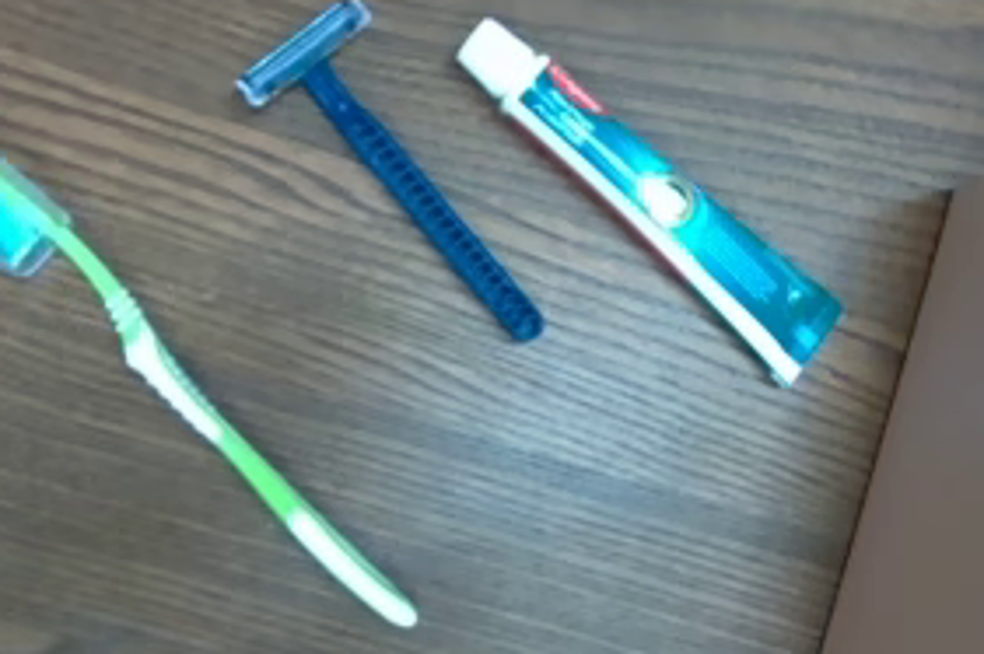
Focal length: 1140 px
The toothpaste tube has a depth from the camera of 14.2 in.
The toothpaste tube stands 0.9 in high.
